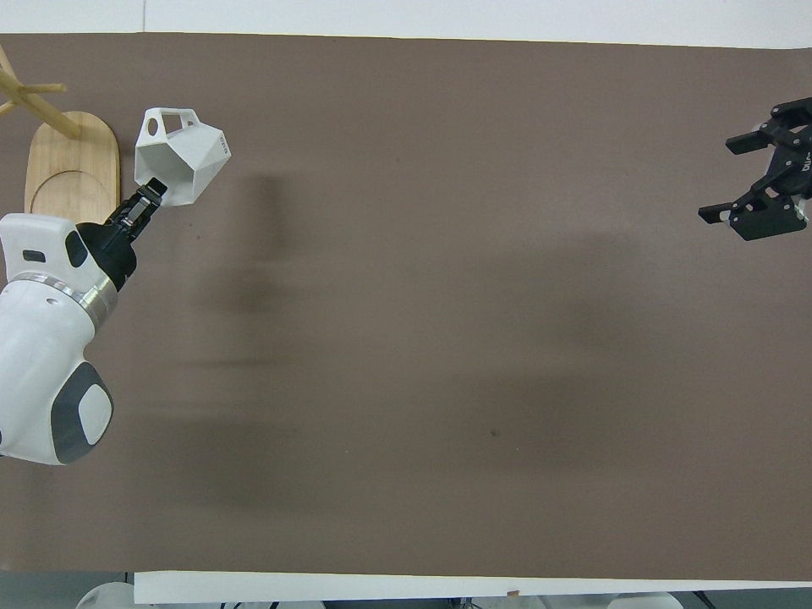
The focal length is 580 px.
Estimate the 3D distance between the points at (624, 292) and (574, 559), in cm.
39.2
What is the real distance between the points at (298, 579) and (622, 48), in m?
0.926
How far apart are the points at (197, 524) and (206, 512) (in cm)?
2.2
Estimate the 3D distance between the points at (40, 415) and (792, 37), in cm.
112.8
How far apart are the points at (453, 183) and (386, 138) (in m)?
0.123
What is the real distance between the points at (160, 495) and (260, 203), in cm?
44.8
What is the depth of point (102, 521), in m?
0.815
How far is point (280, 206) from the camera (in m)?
0.866
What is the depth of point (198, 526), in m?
0.824
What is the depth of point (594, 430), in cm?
83.9
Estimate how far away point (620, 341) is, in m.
0.847
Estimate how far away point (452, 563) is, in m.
0.818
